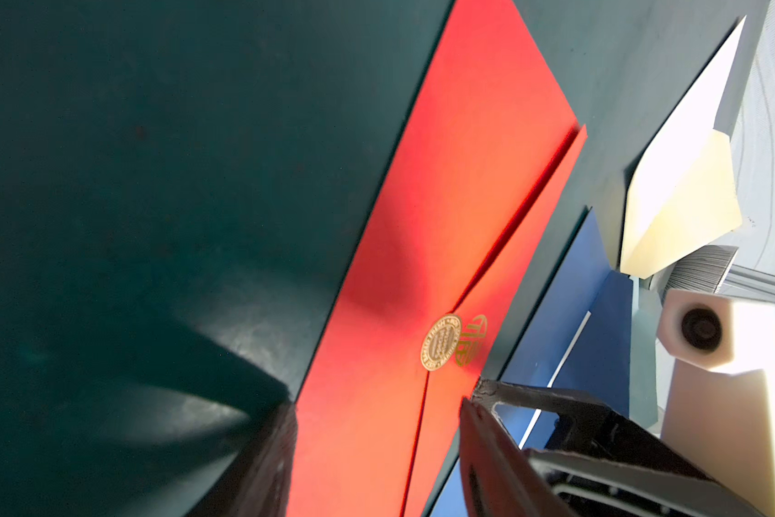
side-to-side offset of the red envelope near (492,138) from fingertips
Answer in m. right 0.042 m
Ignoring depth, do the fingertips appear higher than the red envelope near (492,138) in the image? no
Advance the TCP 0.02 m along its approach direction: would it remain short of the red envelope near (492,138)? yes
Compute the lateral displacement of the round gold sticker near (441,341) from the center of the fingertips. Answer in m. right 0.026 m
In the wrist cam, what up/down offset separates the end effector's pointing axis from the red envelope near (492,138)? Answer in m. up 0.069 m
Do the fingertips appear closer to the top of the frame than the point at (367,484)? yes
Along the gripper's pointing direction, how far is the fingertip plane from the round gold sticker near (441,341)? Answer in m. roughly 0.035 m
